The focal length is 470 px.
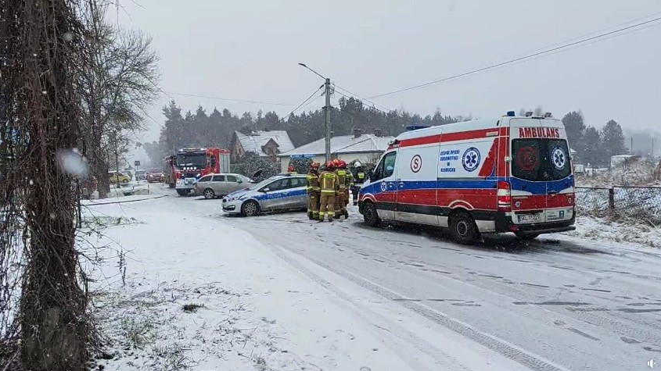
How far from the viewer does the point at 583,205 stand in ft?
43.9

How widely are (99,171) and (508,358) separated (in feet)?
12.5

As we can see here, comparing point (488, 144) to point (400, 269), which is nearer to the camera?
point (400, 269)

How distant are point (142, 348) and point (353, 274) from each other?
3.98 meters

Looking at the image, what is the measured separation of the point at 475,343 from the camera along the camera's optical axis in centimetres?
451

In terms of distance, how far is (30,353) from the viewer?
314cm

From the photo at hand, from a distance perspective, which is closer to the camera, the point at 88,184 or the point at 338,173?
the point at 88,184

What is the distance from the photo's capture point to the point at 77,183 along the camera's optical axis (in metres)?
3.33

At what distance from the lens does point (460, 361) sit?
13.4 feet

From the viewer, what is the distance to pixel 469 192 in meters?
9.60

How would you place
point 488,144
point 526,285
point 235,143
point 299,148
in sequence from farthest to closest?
1. point 235,143
2. point 299,148
3. point 488,144
4. point 526,285

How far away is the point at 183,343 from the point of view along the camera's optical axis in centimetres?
410

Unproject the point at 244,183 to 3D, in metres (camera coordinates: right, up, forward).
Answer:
(-5.02, 0.09, 27.18)

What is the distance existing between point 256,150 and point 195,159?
1184 inches

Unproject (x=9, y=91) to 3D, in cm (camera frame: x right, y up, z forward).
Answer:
(-202, 59, 294)

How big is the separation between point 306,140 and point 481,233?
220ft

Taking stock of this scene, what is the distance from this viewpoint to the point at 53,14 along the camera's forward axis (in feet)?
9.95

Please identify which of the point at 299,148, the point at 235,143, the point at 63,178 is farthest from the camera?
the point at 235,143

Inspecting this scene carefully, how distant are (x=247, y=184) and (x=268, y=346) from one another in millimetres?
23494

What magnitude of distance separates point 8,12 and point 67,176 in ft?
3.57

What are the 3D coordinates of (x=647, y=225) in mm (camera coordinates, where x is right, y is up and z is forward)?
(7557, -952, 11124)

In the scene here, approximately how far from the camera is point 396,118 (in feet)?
240

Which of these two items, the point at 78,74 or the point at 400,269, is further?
the point at 400,269
